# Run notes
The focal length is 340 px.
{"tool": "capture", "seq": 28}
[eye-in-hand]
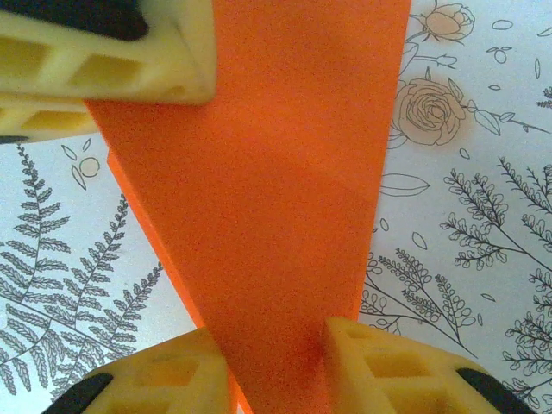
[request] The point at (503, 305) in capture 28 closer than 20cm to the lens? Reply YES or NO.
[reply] YES.
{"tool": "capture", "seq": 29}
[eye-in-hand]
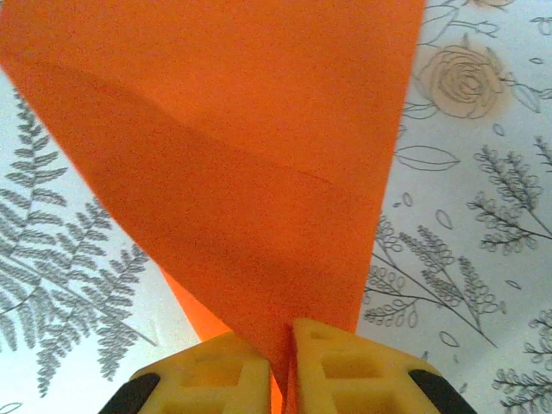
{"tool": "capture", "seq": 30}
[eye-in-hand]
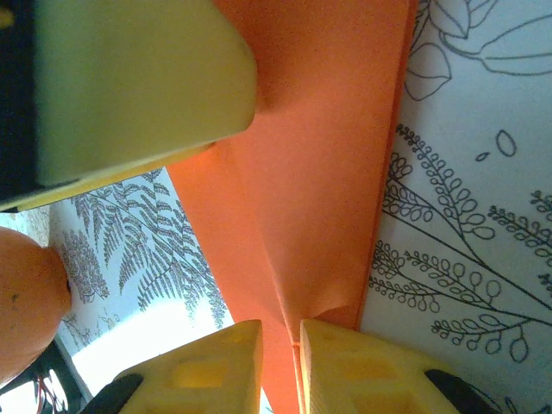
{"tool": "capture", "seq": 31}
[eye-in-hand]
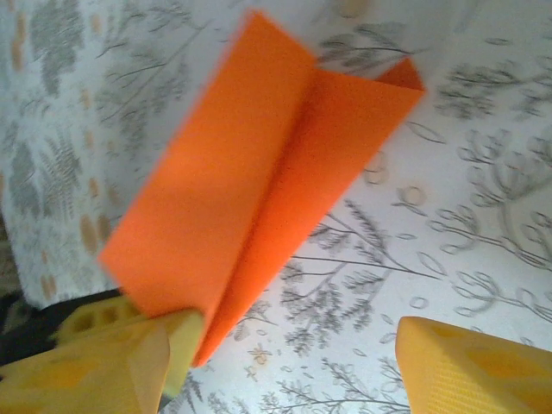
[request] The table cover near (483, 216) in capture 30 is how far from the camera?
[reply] 6.0cm.
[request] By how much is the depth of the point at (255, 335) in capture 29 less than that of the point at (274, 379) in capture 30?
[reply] 2.6cm.
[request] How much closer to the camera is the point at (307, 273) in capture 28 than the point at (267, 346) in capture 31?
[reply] 9.3cm.
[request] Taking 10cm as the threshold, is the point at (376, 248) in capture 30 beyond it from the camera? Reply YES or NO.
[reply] NO.
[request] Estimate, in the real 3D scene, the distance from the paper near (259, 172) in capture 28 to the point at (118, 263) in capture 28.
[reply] 6.1cm.
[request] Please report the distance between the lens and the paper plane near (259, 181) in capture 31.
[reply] 12.8cm.
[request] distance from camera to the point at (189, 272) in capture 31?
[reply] 14.7cm.
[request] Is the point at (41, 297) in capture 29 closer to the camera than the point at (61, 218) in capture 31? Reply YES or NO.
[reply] YES.
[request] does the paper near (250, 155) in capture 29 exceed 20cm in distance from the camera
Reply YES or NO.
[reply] NO.
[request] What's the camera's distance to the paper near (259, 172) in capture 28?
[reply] 9.1cm.
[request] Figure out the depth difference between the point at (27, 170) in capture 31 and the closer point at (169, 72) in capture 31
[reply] 22.9cm.
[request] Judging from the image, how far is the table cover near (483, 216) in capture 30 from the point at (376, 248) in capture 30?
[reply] 2.3cm.
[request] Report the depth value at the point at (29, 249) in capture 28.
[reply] 11.4cm.
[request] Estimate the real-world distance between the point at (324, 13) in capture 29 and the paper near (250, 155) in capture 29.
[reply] 5.9cm.
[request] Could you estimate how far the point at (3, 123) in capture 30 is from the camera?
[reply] 3.2cm.
